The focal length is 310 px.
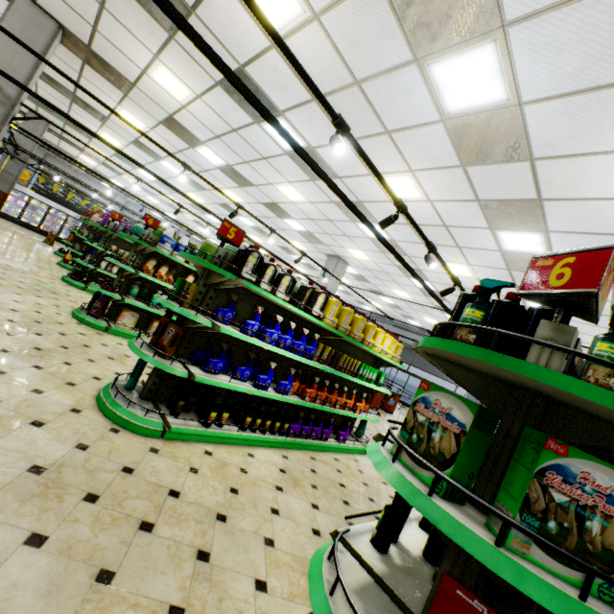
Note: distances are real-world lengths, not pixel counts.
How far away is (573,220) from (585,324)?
4893 mm

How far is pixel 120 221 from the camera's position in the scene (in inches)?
378

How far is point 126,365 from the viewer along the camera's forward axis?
4.88 meters

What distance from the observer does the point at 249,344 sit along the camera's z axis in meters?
4.45

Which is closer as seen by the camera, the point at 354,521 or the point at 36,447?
the point at 36,447

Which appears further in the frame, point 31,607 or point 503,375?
point 31,607

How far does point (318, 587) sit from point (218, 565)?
1.16m

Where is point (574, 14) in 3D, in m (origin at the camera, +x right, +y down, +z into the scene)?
(2.21, -2.42, 2.54)

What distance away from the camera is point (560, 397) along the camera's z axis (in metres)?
1.12

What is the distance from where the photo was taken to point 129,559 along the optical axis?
185cm

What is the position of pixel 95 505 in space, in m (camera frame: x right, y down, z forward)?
(-1.45, 1.36, 2.11)

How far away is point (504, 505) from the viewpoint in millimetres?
1062

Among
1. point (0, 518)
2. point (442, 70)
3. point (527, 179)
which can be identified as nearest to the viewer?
point (0, 518)

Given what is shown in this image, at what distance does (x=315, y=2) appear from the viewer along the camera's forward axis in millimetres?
3383

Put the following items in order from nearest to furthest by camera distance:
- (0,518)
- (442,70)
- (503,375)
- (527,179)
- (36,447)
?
(503,375) → (0,518) → (36,447) → (442,70) → (527,179)

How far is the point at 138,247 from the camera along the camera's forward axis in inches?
253

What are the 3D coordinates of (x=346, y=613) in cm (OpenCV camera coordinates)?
(16, 124, 124)

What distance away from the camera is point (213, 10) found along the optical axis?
4.07m

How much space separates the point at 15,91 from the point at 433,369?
2306cm

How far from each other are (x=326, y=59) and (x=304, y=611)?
5.62 m

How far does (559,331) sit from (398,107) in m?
4.06

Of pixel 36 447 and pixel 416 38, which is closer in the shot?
pixel 36 447

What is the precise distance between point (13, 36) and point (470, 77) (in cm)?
533
